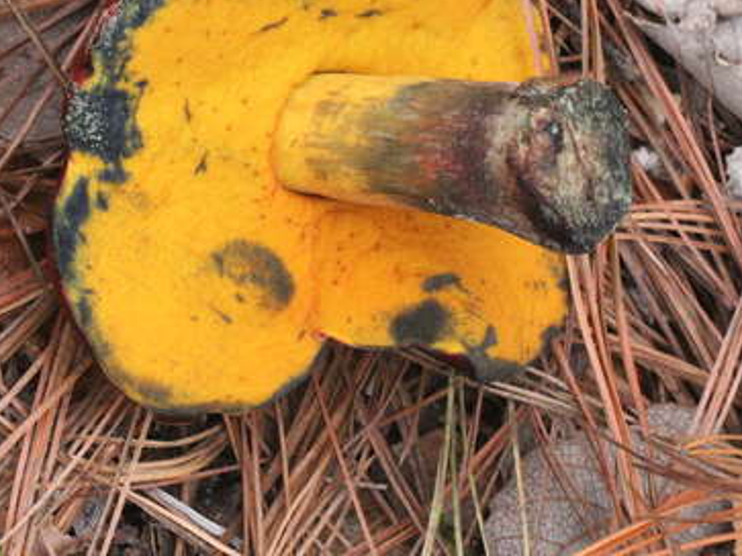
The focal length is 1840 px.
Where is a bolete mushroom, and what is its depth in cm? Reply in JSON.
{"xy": [323, 154], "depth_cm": 31.2}
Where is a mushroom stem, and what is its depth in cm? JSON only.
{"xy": [465, 152], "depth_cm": 29.7}
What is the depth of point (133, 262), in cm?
30.7
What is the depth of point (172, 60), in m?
0.297
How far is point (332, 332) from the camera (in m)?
0.333
